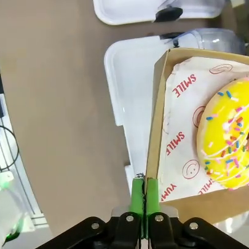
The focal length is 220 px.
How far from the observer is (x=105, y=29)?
46.1cm

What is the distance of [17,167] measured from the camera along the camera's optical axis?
643 millimetres

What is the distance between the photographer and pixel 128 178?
50.7cm

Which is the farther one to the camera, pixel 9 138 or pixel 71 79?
pixel 9 138

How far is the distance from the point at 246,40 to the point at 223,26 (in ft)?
0.25

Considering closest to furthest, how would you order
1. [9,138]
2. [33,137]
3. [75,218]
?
[33,137] → [75,218] → [9,138]

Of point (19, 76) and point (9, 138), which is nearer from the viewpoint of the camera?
point (19, 76)

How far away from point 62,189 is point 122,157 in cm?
17.0

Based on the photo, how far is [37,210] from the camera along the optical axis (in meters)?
0.68

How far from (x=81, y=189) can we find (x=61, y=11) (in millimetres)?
424

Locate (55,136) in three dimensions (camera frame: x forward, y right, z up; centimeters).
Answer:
(49.5, -16.0, -2.6)

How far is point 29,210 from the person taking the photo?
67.5 cm

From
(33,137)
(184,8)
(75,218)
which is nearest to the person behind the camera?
(184,8)

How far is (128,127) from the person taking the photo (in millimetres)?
504

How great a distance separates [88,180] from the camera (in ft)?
1.73

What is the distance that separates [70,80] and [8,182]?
1.374 feet

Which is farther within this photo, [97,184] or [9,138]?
[9,138]

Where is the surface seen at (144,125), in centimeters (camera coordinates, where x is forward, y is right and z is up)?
(50.7, 4.5, -0.3)

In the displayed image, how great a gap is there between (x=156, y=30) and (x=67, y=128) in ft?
0.98

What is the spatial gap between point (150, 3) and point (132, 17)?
60 mm

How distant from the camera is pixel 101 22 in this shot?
1.499 feet

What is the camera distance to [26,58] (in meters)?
0.45

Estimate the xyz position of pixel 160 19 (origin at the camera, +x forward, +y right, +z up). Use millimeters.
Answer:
(443, 77, 229)
